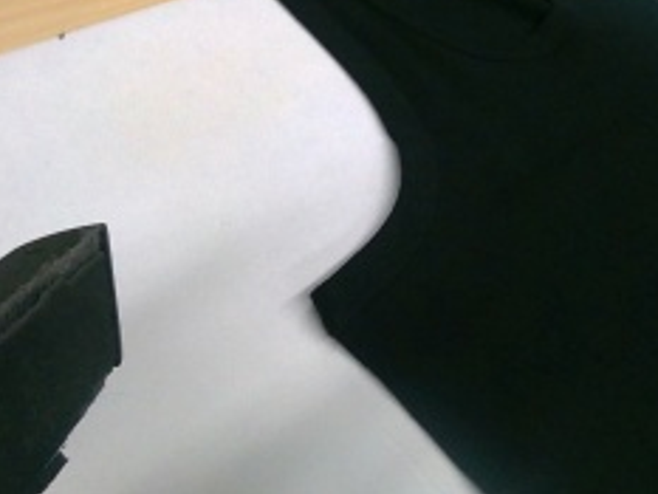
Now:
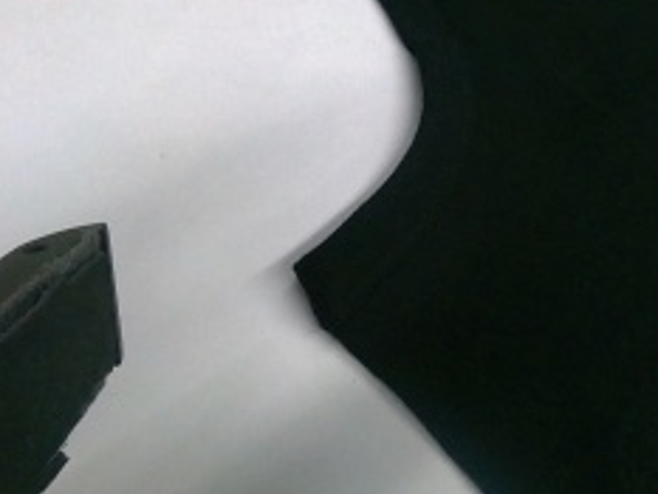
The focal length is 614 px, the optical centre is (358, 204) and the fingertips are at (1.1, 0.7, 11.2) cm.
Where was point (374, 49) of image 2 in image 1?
[368, 142]
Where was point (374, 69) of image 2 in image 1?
[368, 156]
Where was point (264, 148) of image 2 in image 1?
[289, 216]
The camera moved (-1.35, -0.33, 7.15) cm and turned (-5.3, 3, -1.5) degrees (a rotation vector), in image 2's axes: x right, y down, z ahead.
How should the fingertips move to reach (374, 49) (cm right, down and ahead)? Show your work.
In image 1: (368, 142)
Lens distortion: small
With the camera's turn undone = (368, 142) rotated by (5.3, -3, 1.5) degrees = (338, 84)
Parallax in x = 338 - 374 = -36 px
Pixels from centre = 338 - 358 = -20 px
Depth = (focal length * move right - pixels from centre * move ahead) / parallax = (614 * (-1.35) - (-20) * 7.15) / (-36) = (-828.9 - (-143)) / (-36) = -685.9 / (-36) = 19.1 cm
Right of the camera = (x - centre x) * depth / focal length = (374 - 358) * 19.1 / 614 = 0.5 cm
Down from the camera = (y - centre y) * depth / focal length = (49 - 204) * 19.1 / 614 = -4.8 cm
From the fingertips = (right, down, depth) - fingertips = (0.5, -4.8, 19.1) - (1.1, 0.7, 11.2) = (-0.6, -5.5, 7.9) cm
Is that point where the fingertips would close? no
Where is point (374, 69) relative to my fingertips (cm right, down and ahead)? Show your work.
In image 1: (368, 156)
Lens distortion: small
With the camera's turn undone = (368, 156) rotated by (5.3, -3, 1.5) degrees = (338, 98)
Parallax in x = 338 - 374 = -36 px
Pixels from centre = 338 - 358 = -20 px
Depth = (focal length * move right - pixels from centre * move ahead) / parallax = (614 * (-1.35) - (-20) * 7.15) / (-36) = (-828.9 - (-143)) / (-36) = -685.9 / (-36) = 19.1 cm
Right of the camera = (x - centre x) * depth / focal length = (374 - 358) * 19.1 / 614 = 0.5 cm
Down from the camera = (y - centre y) * depth / focal length = (69 - 204) * 19.1 / 614 = -4.2 cm
From the fingertips = (right, down, depth) - fingertips = (0.5, -4.2, 19.1) - (1.1, 0.7, 11.2) = (-0.6, -4.9, 7.9) cm
Is that point where the fingertips would close? no
